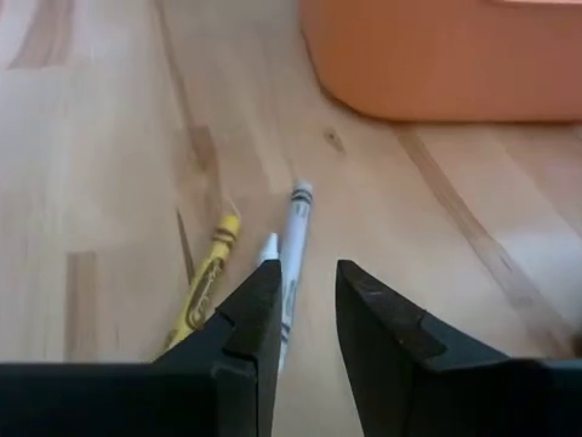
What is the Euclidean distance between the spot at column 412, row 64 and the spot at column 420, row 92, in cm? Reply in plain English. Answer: The distance from the spot at column 412, row 64 to the spot at column 420, row 92 is 1.8 centimetres.
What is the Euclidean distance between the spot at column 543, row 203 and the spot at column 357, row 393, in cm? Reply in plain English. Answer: The distance from the spot at column 543, row 203 to the spot at column 357, row 393 is 15.9 centimetres.
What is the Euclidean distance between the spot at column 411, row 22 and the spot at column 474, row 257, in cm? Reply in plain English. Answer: The distance from the spot at column 411, row 22 to the spot at column 474, row 257 is 10.1 centimetres.
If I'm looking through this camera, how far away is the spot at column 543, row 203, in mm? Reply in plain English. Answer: The estimated depth of the spot at column 543, row 203 from the camera is 194 millimetres.
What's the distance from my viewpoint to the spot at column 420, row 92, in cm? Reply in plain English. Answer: The spot at column 420, row 92 sits 19.1 centimetres from the camera.
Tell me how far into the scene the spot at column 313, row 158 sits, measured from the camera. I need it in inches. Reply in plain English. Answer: The spot at column 313, row 158 has a depth from the camera of 7.7 inches.
